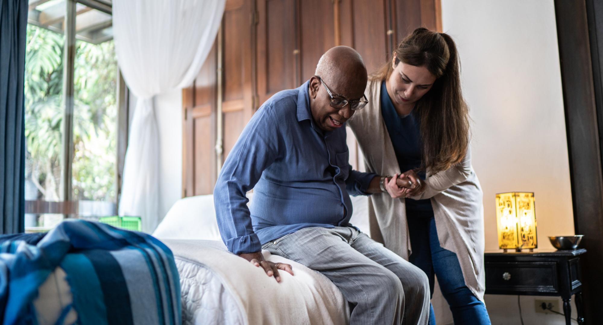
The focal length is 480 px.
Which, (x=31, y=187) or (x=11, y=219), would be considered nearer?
(x=11, y=219)

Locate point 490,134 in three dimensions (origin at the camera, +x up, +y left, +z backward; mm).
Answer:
(158, -1079, -2770)

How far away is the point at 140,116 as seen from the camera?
3.93 metres

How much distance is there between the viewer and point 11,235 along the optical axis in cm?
115

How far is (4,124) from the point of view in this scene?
2.58 m

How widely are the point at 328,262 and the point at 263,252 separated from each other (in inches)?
8.3

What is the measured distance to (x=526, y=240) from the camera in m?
2.38

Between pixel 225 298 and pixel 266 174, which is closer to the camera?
pixel 225 298

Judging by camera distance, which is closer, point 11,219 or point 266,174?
point 266,174

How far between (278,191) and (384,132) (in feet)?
1.86

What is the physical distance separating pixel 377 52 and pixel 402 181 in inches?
63.4

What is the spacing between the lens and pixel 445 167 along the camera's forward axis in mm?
1748

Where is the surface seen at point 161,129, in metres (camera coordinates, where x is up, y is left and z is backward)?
(0.28, 1.20, -4.14)

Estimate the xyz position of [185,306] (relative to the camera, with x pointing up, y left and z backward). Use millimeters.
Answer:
(-332, 265, -1111)

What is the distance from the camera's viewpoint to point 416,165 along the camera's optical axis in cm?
193

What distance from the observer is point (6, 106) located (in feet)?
8.59

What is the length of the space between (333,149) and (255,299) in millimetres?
687

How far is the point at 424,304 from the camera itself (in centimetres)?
141

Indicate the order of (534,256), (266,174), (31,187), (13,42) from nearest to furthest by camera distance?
(266,174)
(534,256)
(13,42)
(31,187)

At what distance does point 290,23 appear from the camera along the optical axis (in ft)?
11.6

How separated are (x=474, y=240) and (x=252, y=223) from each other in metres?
0.87

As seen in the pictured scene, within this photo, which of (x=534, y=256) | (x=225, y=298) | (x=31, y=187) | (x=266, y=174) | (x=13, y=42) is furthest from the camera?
(x=31, y=187)

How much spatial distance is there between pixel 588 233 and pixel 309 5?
7.45 ft
